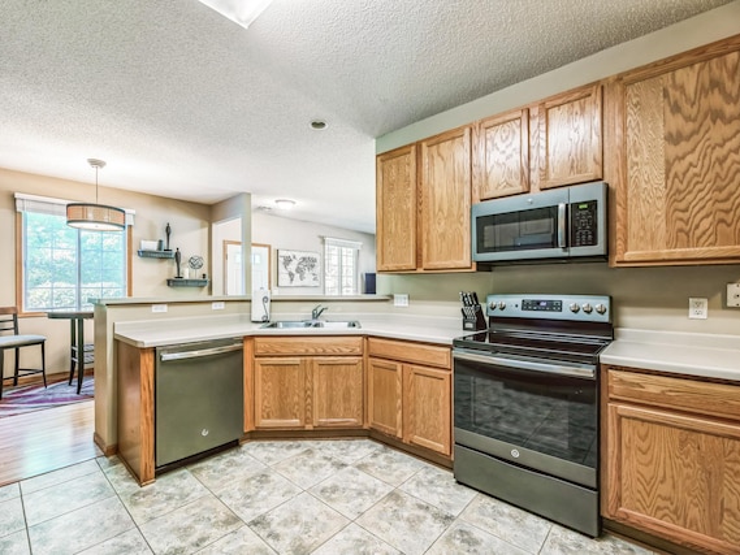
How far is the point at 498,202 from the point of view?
90.5 inches

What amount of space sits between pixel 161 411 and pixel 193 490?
0.50 m

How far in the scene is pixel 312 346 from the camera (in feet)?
8.66

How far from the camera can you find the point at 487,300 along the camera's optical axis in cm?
257

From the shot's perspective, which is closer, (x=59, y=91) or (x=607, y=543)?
(x=607, y=543)

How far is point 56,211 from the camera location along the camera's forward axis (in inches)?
170

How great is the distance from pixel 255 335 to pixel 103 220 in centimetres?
224

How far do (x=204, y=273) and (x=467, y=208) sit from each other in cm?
490

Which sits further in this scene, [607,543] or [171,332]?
[171,332]

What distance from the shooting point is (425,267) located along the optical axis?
2.70 metres

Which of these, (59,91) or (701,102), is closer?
(701,102)

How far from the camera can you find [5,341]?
3549 millimetres

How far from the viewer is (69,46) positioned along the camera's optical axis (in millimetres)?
1930

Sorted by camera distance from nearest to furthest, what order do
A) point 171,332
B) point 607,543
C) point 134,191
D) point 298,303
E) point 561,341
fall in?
point 607,543, point 561,341, point 171,332, point 298,303, point 134,191

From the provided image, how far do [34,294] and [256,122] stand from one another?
12.4 feet

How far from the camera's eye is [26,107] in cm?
256

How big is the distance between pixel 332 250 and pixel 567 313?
6514mm

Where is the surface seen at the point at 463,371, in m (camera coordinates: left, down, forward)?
(-0.55, 0.55, 2.14)

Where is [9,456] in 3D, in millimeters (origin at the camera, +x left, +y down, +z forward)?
(2531, 1260, 2389)

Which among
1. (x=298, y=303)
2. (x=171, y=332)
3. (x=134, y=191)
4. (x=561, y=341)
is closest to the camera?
(x=561, y=341)

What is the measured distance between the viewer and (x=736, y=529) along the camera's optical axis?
1.46 meters

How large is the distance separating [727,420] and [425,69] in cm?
230

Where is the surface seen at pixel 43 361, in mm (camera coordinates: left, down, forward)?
(3797, 983, 3974)
